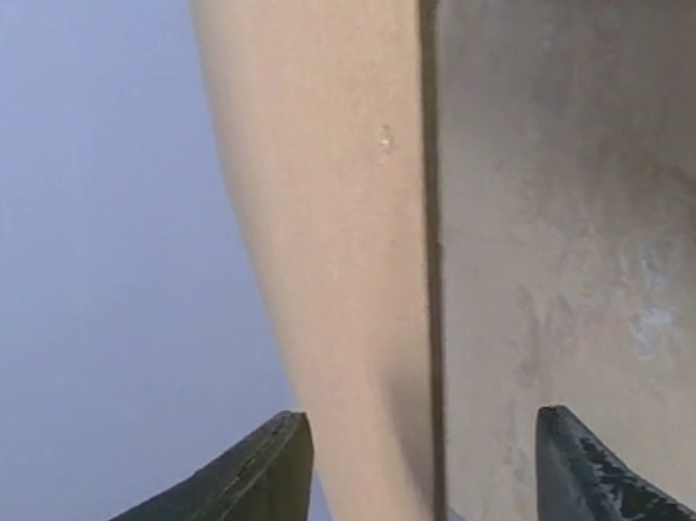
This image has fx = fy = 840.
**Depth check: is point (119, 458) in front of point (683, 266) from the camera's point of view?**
No

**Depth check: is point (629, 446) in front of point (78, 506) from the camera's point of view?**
Yes

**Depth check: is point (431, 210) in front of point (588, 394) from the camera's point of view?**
Yes

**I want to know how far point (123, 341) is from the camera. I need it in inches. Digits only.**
27.8

